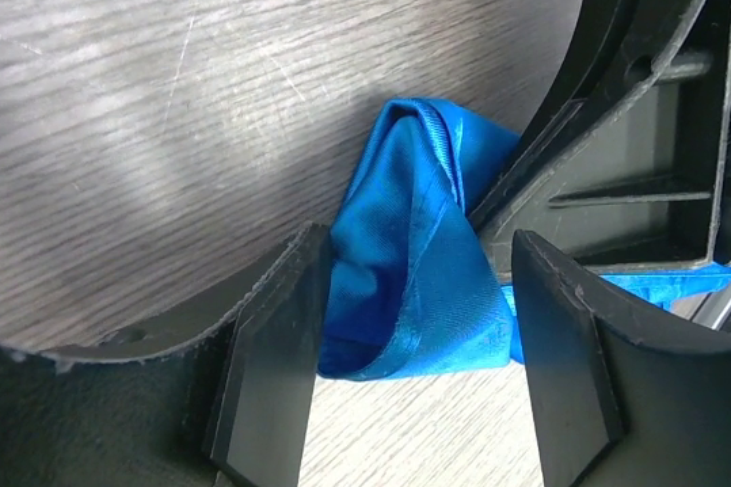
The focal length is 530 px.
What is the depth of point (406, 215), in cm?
15.2
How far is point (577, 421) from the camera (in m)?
0.09
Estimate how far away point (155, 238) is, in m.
0.12
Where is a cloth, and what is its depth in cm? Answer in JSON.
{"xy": [419, 307], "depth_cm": 14.4}
